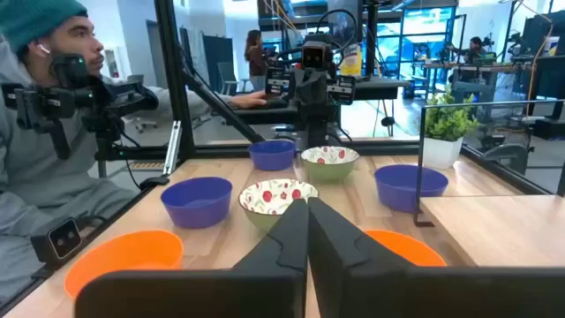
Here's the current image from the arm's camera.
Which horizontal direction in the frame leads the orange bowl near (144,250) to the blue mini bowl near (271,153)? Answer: right
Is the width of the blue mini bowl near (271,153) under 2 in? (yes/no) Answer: No
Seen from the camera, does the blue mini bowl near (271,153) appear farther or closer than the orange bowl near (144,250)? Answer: farther
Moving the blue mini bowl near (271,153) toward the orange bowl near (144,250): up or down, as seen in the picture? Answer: down
